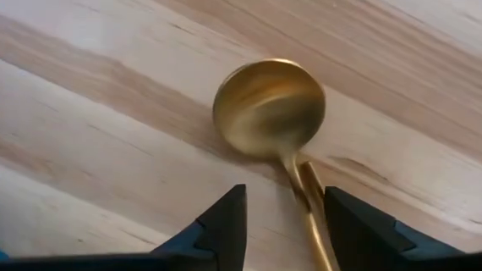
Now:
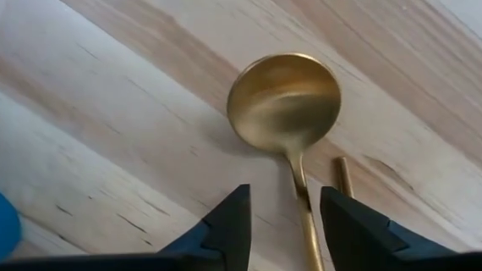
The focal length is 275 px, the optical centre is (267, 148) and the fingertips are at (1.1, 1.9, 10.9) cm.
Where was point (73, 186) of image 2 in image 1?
[62, 232]
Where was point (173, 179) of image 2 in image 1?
[155, 211]
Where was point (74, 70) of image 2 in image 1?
[40, 126]
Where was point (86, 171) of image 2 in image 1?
[71, 216]
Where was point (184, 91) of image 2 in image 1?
[144, 127]
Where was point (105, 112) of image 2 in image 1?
[77, 159]
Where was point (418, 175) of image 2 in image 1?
[390, 166]
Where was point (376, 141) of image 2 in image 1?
[341, 141]
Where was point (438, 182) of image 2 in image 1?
[413, 169]
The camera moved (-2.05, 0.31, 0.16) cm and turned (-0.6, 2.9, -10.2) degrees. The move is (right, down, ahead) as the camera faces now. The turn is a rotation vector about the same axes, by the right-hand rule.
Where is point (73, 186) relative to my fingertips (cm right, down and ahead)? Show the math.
In image 1: (62, 232)
Lens distortion: small
With the camera's turn undone = (62, 232) rotated by (0.6, -2.9, 10.2) degrees = (28, 192)
Parallax in x = 28 - 73 = -45 px
Pixels from centre = 28 - 267 = -239 px
Depth = (focal length · move right - pixels from centre · move ahead) / parallax = (275 · (-2.05) - (-239) · 0.16) / (-45) = (-563.75 - (-38.24)) / (-45) = -525.51 / (-45) = 11.7 cm
Right of the camera = (x - centre x) · depth / focal length = (73 - 267) · 11.7 / 275 = -8.3 cm
Down from the camera = (y - centre y) · depth / focal length = (186 - 148) · 11.7 / 275 = 1.6 cm
From the fingertips = (right, down, depth) - fingertips = (-8.3, 1.6, 11.7) - (1.1, 1.9, 10.9) = (-9.4, -0.3, 0.8) cm
Is that point where the fingertips would close? no
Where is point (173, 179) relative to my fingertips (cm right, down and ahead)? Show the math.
In image 1: (155, 211)
Lens distortion: small
With the camera's turn undone = (155, 211) rotated by (0.6, -2.9, 10.2) degrees = (129, 187)
Parallax in x = 129 - 173 = -44 px
Pixels from centre = 129 - 267 = -138 px
Depth = (focal length · move right - pixels from centre · move ahead) / parallax = (275 · (-2.05) - (-138) · 0.16) / (-44) = (-563.75 - (-22.08)) / (-44) = -541.67 / (-44) = 12.3 cm
Right of the camera = (x - centre x) · depth / focal length = (173 - 267) · 12.3 / 275 = -4.2 cm
Down from the camera = (y - centre y) · depth / focal length = (179 - 148) · 12.3 / 275 = 1.4 cm
From the fingertips = (right, down, depth) - fingertips = (-4.2, 1.4, 12.3) - (1.1, 1.9, 10.9) = (-5.3, -0.5, 1.4) cm
Is that point where the fingertips would close? no
